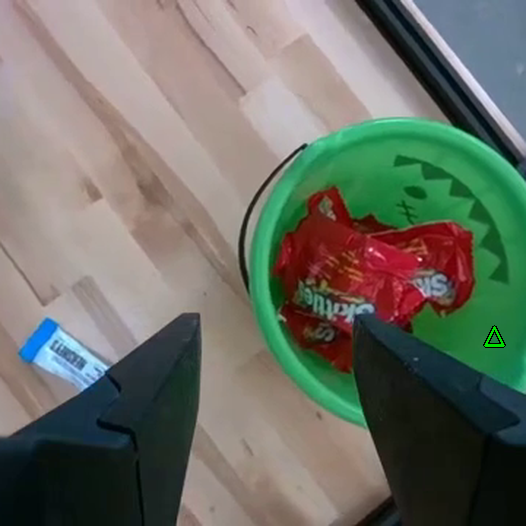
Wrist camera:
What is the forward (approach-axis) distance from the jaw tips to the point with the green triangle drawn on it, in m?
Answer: ~0.147 metres
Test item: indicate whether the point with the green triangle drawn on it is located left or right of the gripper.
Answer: right
